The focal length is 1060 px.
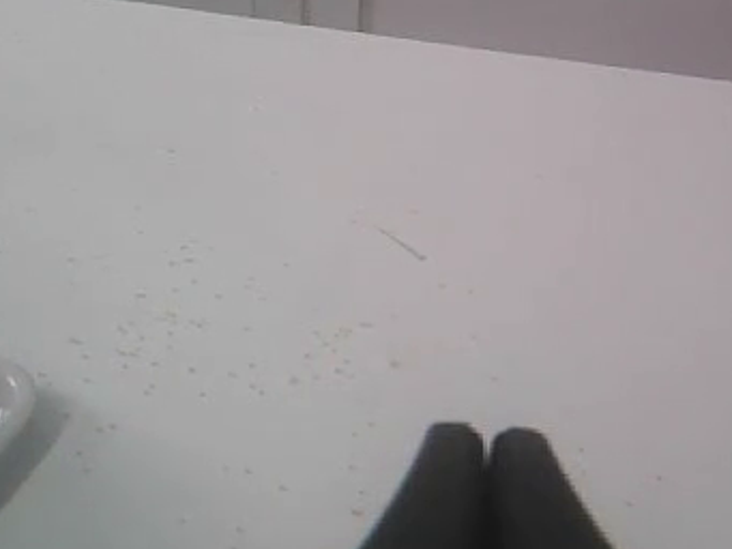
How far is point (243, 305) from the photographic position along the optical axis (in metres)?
0.458

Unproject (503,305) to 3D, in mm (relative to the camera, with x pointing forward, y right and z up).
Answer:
(457, 59, -14)

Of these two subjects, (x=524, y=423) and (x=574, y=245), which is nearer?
(x=524, y=423)

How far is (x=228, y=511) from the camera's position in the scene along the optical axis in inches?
14.20

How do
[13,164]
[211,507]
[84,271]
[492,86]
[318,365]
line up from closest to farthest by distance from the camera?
[211,507]
[318,365]
[84,271]
[13,164]
[492,86]

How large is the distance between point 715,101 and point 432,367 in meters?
0.325

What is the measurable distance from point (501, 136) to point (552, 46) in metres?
0.279

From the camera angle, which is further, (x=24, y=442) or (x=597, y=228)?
(x=597, y=228)

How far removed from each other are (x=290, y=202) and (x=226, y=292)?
81 mm

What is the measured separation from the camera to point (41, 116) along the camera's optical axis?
23.81 inches

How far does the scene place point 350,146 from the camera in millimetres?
581

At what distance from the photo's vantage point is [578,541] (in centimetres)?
9.1

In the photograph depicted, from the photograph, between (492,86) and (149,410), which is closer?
(149,410)

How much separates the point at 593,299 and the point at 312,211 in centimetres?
14.6

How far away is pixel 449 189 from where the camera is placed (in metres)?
0.542

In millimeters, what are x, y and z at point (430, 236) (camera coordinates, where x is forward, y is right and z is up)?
(504, 31, 18)

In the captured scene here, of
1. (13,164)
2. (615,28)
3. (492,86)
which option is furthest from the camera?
(615,28)

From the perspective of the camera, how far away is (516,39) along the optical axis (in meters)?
0.845

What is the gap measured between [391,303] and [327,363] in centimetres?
4.8

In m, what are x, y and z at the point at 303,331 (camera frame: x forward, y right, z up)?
(0.442, -0.025, -0.023)

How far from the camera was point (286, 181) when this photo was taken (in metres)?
0.548

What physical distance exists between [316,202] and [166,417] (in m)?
0.164

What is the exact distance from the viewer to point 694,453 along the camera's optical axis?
0.381 meters
